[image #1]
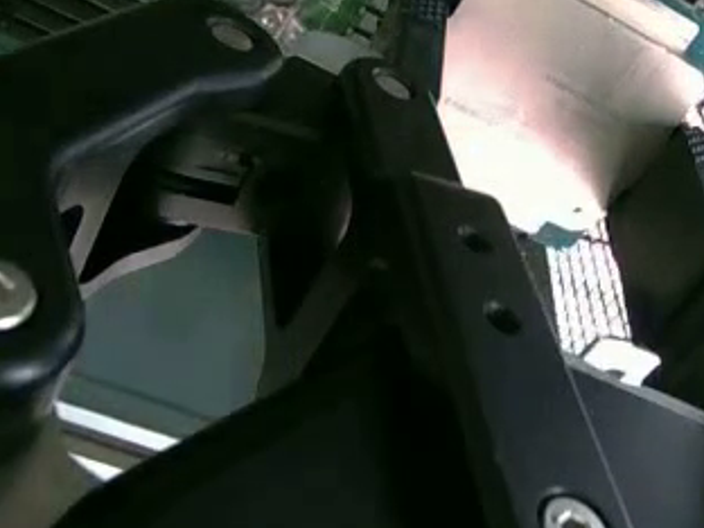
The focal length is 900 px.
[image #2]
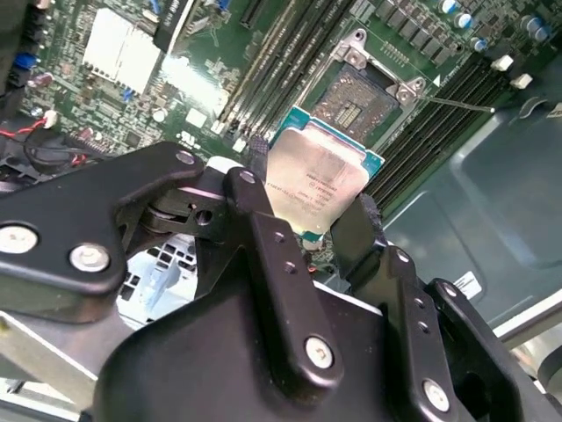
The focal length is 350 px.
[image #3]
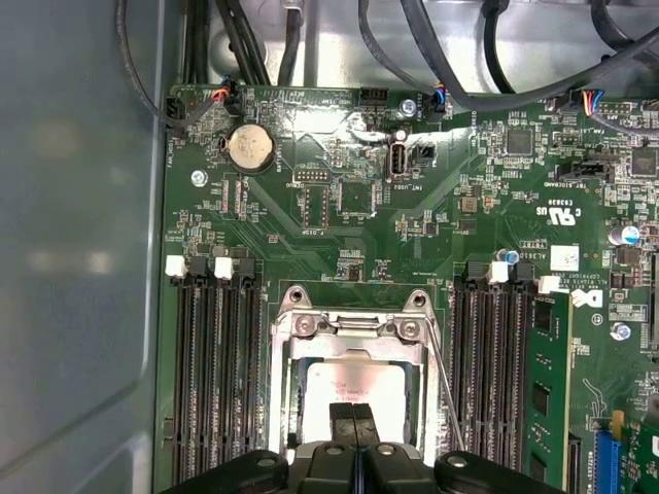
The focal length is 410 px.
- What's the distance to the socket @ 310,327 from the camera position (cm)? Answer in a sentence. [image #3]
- Its depth is about 18.0 cm.
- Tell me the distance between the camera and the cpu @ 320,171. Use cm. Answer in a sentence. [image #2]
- It's about 14.3 cm away.
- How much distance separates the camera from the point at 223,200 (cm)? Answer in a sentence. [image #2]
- The camera is 10.4 cm from the point at 223,200.
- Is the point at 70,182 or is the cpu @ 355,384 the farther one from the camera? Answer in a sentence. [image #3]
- It would be the cpu @ 355,384.
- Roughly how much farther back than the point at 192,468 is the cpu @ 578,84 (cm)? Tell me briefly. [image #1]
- 7.3 cm, approximately.
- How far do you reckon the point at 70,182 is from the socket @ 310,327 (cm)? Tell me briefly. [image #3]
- ~10.6 cm
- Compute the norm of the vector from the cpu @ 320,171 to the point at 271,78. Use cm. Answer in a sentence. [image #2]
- That's roughly 13.4 cm.
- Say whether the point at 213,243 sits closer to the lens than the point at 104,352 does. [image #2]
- no
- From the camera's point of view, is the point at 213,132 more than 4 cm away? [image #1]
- yes
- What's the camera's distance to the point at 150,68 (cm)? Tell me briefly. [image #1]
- About 9.6 cm.
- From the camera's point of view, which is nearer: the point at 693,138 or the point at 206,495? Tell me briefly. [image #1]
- The point at 206,495, it seems.
